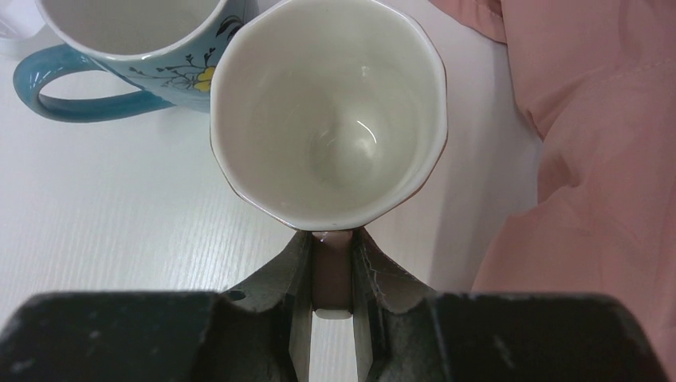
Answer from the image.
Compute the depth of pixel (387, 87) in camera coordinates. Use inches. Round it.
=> Approximately 5 in
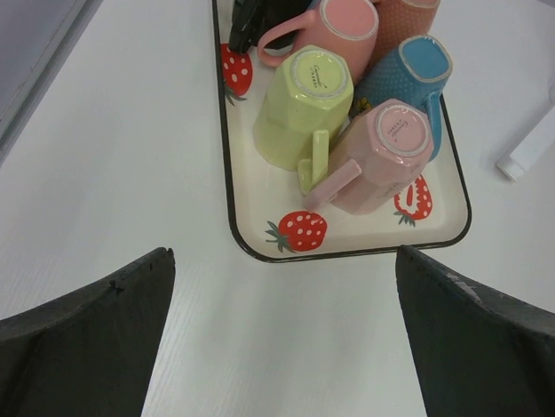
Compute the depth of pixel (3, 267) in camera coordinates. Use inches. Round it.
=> Approximately 13 in
